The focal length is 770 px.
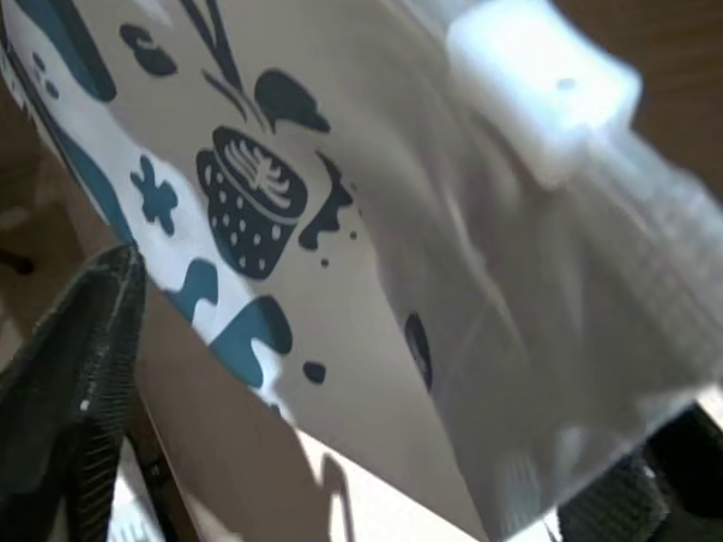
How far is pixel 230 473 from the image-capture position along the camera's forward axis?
28.4cm

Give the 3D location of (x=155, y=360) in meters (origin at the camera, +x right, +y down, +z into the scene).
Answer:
(-0.082, 0.035, 0.298)

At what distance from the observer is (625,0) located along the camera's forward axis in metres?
0.40

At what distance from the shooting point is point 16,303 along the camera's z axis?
103.0cm

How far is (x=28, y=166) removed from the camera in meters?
1.12

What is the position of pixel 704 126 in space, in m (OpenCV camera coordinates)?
(0.156, -0.067, 0.380)

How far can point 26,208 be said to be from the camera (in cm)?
108.6

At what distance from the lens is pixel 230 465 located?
28.4 centimetres

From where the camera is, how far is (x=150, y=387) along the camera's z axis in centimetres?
29.7

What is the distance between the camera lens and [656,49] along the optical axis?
1.290 ft

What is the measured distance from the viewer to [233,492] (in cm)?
28.2
